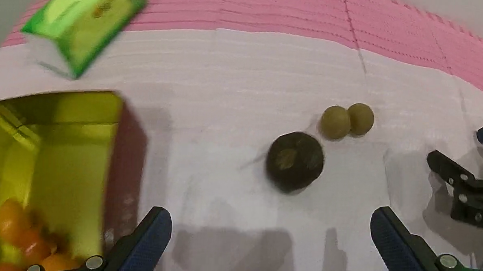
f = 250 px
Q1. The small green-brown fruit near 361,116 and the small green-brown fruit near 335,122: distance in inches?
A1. 1.0

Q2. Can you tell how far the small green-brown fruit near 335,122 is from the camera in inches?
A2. 7.4

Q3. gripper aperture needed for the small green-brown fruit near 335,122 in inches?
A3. 0.9

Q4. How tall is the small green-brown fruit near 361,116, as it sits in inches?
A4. 0.8

